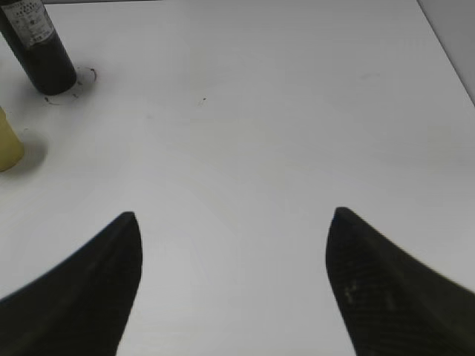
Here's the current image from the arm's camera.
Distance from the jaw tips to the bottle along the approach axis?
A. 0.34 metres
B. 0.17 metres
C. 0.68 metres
A.
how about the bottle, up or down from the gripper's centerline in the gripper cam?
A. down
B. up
B.
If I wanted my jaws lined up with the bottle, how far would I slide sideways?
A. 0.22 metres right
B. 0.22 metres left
B.
